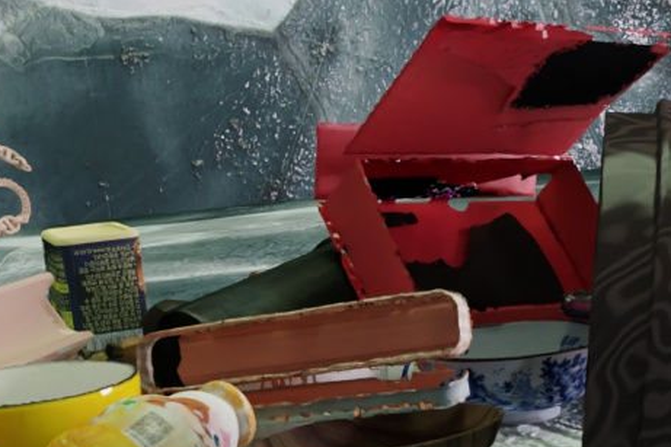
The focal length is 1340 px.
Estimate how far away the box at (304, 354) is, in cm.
68.7
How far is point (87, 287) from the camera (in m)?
1.07
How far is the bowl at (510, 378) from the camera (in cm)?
76.5
